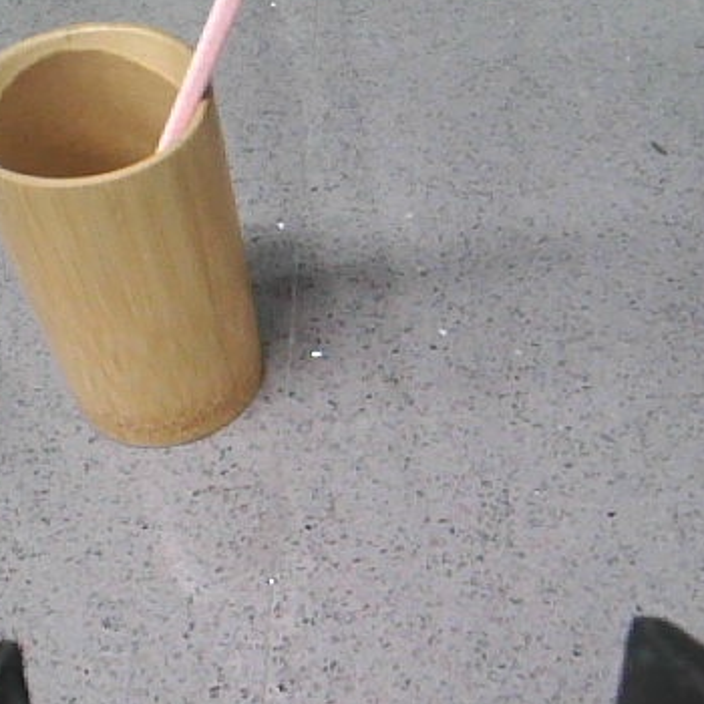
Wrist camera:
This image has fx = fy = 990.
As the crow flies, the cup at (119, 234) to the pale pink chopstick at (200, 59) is 5.5 centimeters.
